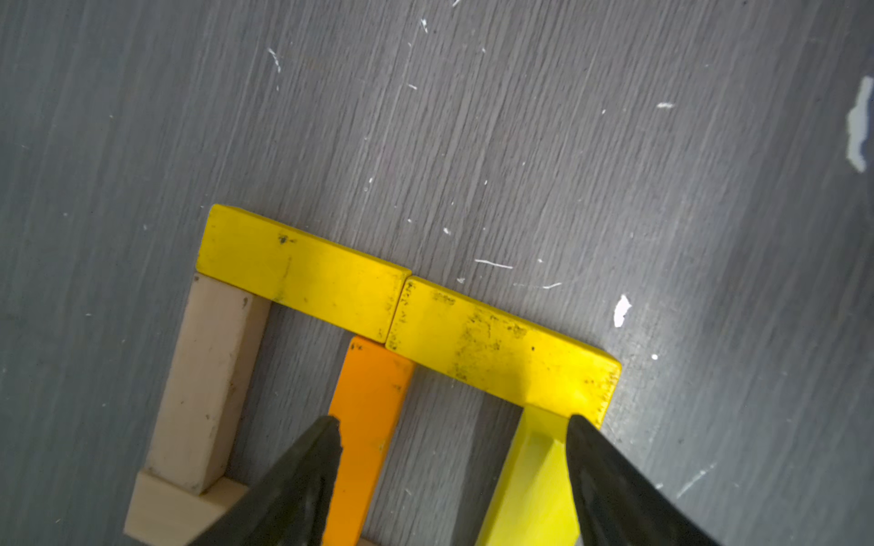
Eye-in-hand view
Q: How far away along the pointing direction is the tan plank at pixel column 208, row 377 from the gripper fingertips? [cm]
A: 3.4cm
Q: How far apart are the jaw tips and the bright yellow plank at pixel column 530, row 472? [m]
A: 0.045m
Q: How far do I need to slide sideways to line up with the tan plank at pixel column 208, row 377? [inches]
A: 4.0in left
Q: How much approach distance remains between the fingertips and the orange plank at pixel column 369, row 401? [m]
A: 0.026m
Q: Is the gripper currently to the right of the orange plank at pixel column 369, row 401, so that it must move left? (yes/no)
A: yes
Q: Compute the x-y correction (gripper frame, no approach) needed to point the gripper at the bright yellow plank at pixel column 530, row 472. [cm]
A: 3.2cm right and 3.0cm down
